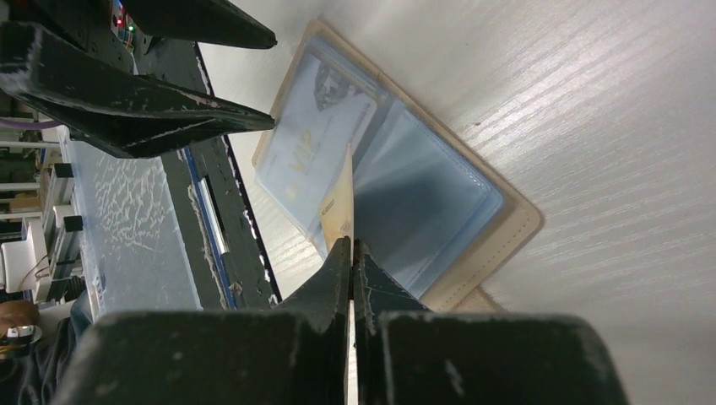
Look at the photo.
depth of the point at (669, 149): 11 centimeters
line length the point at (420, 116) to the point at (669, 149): 9 centimeters
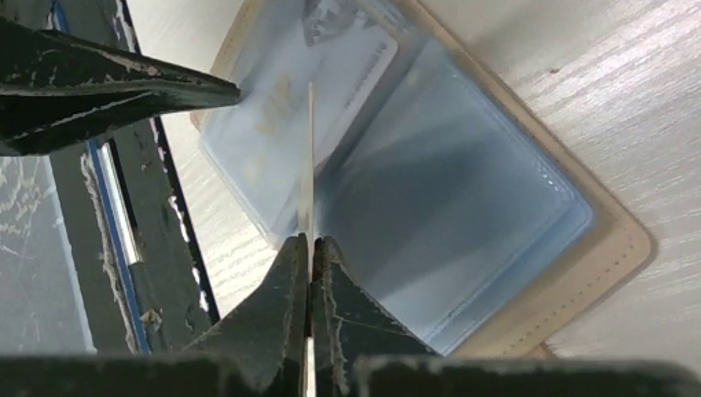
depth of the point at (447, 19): 17 centimeters
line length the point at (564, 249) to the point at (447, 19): 7 centimeters
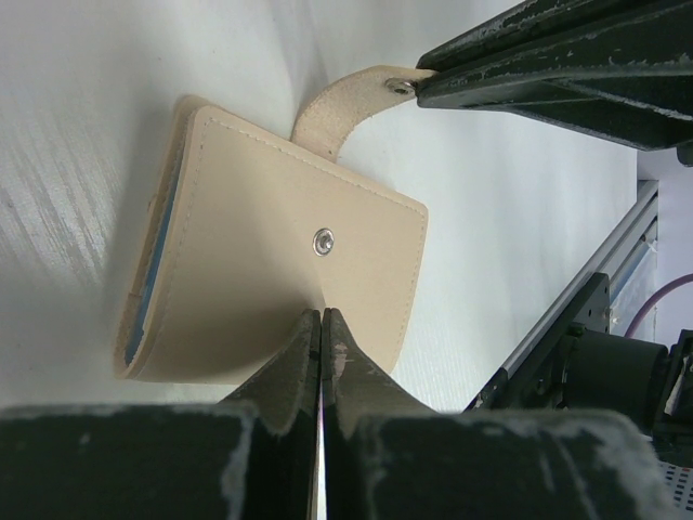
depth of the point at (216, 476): 3 centimeters
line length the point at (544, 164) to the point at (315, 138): 21 centimeters
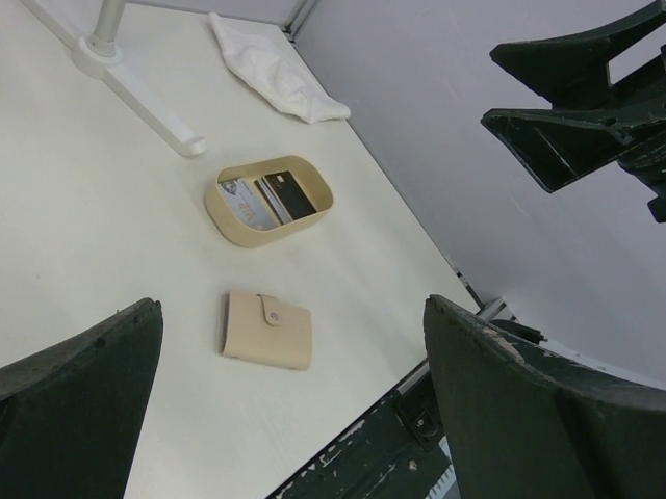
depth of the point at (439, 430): 58 centimeters
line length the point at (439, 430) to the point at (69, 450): 57 centimeters
